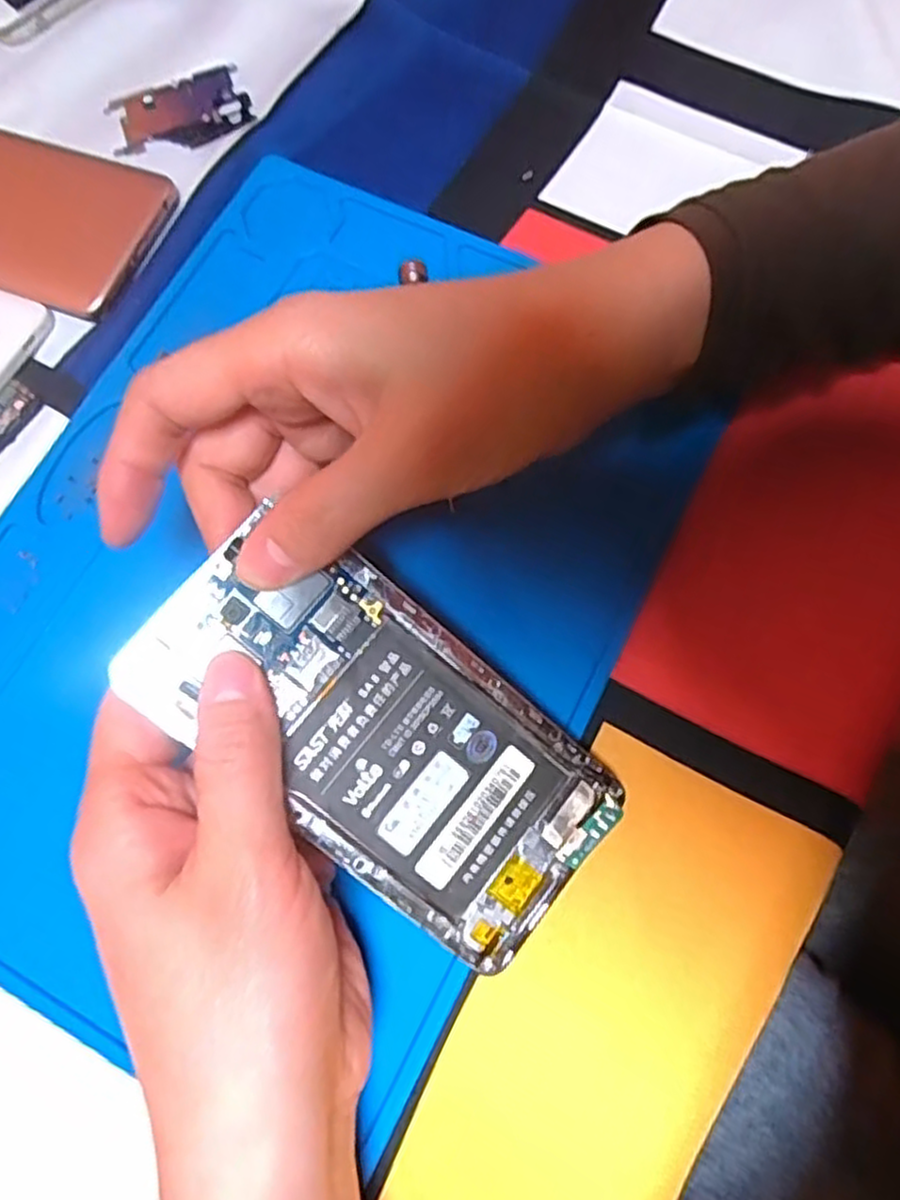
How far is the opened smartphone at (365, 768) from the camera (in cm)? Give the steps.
Edges: (179, 586), (568, 883)
Real size across the line of sight ≈ 14.2 cm
Apparent size = √((568 − 179)² + (883 − 586)²) = 489 px
Focal length ≈ 740 px
Depth = focal length × real size / apparent size = 740 × 14.2 / 489 = 21.5 cm
